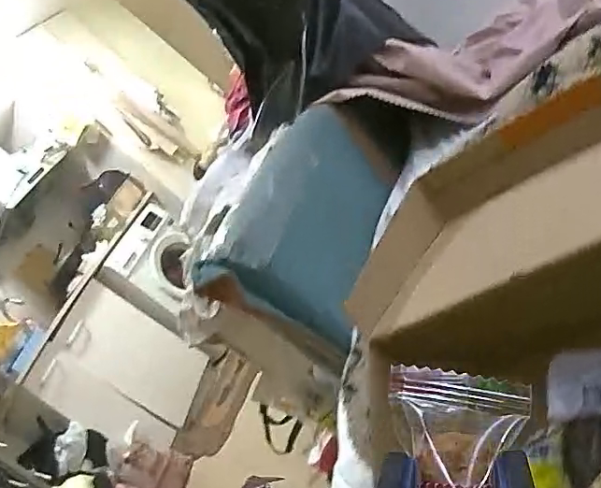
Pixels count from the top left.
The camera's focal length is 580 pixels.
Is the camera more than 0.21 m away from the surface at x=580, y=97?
Yes
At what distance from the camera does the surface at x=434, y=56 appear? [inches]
Approximately 38.1 in
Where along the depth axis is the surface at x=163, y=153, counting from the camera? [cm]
Approximately 334.1 cm
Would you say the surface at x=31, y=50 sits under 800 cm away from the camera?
Yes
